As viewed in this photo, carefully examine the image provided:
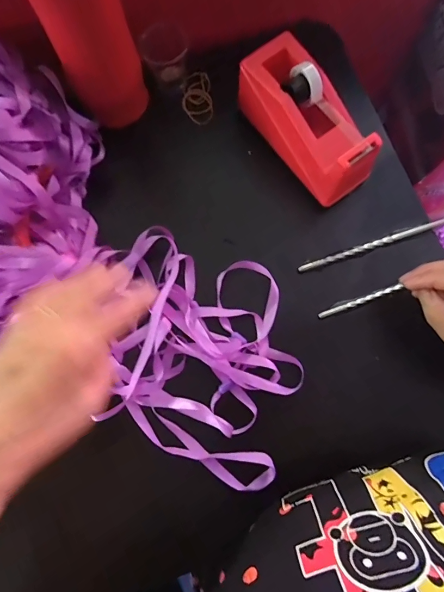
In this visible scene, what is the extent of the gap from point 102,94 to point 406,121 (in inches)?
19.11

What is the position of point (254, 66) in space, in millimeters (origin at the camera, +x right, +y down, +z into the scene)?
(30, -211, 346)

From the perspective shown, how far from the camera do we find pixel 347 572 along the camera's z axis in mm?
210

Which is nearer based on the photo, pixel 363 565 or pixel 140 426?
pixel 363 565

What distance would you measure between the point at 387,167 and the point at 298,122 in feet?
0.360

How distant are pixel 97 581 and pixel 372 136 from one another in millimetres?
649

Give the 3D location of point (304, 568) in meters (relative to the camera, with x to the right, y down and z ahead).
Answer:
(0.048, 0.159, 0.219)

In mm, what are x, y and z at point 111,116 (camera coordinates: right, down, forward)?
(-115, -187, 391)

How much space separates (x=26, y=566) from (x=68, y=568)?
0.057 metres

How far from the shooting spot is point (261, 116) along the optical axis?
37.3cm

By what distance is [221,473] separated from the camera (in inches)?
13.23

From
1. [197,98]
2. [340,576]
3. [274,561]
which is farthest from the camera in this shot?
[197,98]

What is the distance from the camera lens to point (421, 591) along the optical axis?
189 millimetres

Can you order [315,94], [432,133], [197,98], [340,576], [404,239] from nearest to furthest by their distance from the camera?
[340,576]
[315,94]
[404,239]
[197,98]
[432,133]

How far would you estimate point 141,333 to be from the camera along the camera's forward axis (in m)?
0.352

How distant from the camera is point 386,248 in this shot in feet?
1.222

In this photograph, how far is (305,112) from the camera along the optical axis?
0.352 meters

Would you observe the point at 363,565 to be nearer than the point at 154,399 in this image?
Yes

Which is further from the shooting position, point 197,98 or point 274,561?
point 197,98

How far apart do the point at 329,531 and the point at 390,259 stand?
0.253 meters

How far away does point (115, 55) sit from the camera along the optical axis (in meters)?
0.329

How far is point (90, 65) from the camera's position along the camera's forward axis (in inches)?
12.85

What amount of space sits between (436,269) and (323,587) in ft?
0.801
